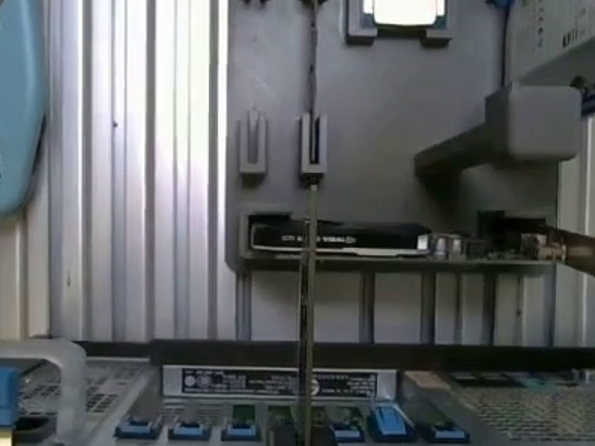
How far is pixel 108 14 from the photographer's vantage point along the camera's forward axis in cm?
37.3

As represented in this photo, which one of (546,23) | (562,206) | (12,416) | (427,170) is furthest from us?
(562,206)

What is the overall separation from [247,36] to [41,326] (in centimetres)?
22.2

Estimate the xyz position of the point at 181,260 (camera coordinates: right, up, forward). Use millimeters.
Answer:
(-74, -24, 371)

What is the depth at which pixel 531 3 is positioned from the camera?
0.350m

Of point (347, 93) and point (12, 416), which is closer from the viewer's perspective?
point (12, 416)

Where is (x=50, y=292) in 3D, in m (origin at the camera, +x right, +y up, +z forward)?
(-0.156, -0.044, 0.361)

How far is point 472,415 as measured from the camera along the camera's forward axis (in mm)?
271

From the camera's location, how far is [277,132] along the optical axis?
0.369 meters

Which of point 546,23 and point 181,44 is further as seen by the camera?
point 181,44

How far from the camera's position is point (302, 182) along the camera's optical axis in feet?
1.211

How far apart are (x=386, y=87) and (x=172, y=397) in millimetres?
232

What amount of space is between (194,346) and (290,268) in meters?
0.077

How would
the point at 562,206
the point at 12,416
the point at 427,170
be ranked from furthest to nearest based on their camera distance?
the point at 562,206 > the point at 427,170 > the point at 12,416

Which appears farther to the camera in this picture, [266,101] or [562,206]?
[562,206]

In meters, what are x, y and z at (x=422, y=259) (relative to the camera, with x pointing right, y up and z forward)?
(0.063, -0.019, 0.302)

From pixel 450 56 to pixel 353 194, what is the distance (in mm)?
105

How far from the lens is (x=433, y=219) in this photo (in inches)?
14.82

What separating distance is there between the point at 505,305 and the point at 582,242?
0.109m

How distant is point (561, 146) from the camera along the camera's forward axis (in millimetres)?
241

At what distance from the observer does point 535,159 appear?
243 mm

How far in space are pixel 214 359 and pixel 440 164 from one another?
0.175 metres

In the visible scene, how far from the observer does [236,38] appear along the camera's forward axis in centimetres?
37.0
